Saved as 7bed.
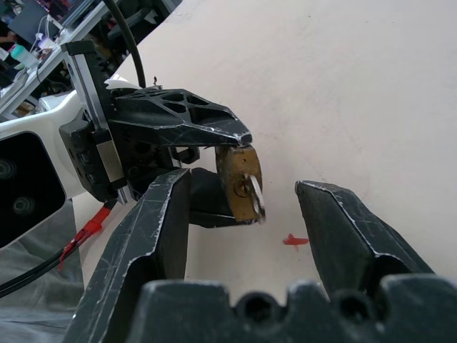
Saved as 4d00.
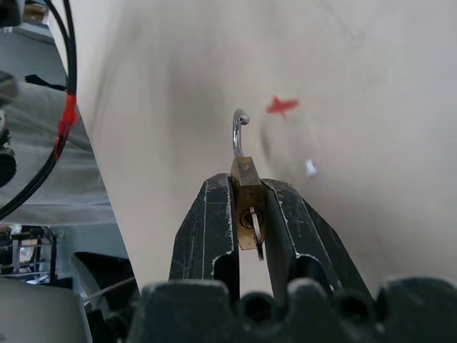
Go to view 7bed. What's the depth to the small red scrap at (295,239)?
16.3 cm
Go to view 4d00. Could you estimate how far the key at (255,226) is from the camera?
8.8 cm
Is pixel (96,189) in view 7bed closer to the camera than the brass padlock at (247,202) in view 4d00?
No
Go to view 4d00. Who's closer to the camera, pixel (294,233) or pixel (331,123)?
Pixel (294,233)
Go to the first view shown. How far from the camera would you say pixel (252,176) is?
10.0 cm
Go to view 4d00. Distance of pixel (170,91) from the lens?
19.8 cm
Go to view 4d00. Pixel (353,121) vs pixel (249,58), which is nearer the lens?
Pixel (353,121)
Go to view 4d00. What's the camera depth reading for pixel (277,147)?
12.7 cm
